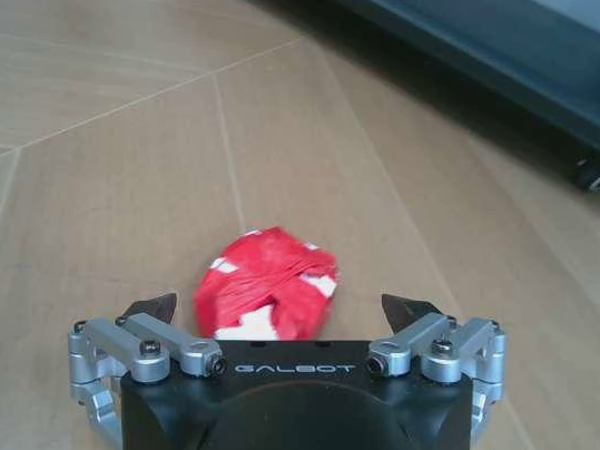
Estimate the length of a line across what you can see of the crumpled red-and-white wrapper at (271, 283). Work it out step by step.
True span: about 7.1 cm
Edge pixels: (202, 281), (337, 285)
Span in pixels = sqrt((337 - 202)^2 + (285 - 281)^2) = 135 px
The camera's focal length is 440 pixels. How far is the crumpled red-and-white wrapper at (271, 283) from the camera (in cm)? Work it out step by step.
Distance from the camera = focal length * true span / span in pixels = 440 * 7.1 / 135 = 23.1 cm
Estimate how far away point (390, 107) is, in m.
0.471
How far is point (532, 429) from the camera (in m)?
0.239
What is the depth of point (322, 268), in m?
0.234
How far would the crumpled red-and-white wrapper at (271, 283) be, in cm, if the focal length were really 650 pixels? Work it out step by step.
Distance from the camera = focal length * true span / span in pixels = 650 * 7.1 / 135 = 34.2 cm
